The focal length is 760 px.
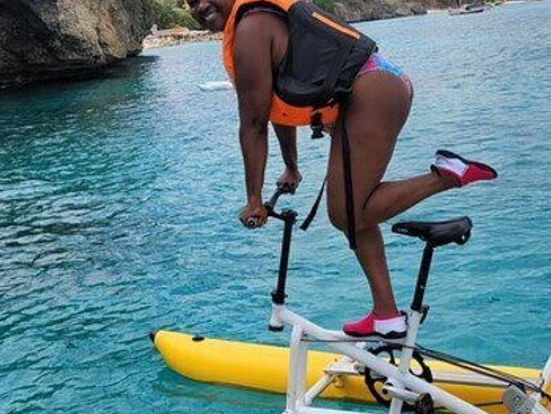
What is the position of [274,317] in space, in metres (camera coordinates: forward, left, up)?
(5.02, 0.01, -0.74)

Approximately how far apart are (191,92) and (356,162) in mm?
35333

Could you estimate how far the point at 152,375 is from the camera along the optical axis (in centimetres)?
735

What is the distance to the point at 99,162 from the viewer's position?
20556 mm

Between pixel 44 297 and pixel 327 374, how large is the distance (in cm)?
546

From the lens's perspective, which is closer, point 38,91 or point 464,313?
point 464,313

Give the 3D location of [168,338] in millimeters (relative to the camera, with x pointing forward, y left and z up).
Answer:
(7283, 1022, -1267)

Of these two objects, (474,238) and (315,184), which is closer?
(474,238)

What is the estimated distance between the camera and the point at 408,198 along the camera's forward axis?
460cm

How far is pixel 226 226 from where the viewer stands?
13.1 m

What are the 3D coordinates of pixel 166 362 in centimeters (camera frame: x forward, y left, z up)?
(752, 108, -155)

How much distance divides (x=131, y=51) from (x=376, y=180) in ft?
183

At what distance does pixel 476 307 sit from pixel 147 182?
35.4 ft

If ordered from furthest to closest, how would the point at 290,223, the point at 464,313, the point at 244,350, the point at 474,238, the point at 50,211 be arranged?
the point at 50,211, the point at 474,238, the point at 464,313, the point at 244,350, the point at 290,223

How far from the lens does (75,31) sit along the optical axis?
40331 millimetres

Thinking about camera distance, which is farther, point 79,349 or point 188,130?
point 188,130

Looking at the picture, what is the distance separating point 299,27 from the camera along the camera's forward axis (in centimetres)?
452

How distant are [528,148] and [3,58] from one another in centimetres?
3102

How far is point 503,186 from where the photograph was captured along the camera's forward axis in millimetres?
13618

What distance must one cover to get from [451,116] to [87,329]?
16.7m

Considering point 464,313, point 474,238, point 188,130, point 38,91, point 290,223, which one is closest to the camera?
point 290,223

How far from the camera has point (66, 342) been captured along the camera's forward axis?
8.47m

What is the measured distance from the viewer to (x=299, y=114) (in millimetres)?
4678
